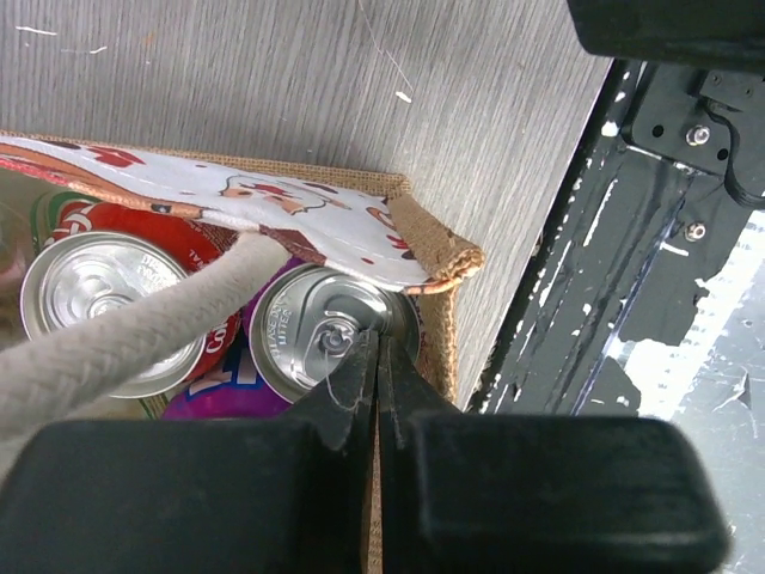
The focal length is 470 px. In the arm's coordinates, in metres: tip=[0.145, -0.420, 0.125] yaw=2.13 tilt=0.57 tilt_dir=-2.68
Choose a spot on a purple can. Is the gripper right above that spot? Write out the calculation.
Purple can: at (232, 391)
Going straight down, the gripper lands at: (364, 256)
Gap right in the image ≈ -0.047 m
Gap up in the image ≈ -0.017 m
Image right, in the arm's axes = (cos(yaw), sin(yaw)) = (cos(2.13), sin(2.13)) = (-0.531, 0.848)
Image up, in the arm's axes = (-sin(yaw), cos(yaw)) = (-0.848, -0.531)
Move = gap right × image right + gap up × image up = -0.047 × (-0.531, 0.848) + (-0.017) × (-0.848, -0.531) = (0.039, -0.031) m
Goal = tip + move = (0.145, -0.420) + (0.039, -0.031) = (0.184, -0.451) m
Length of the move = √(0.039² + (-0.031)²) = 0.050 m
Lined up (within 0.02 m)? 0.050 ≥ 0.02, so no
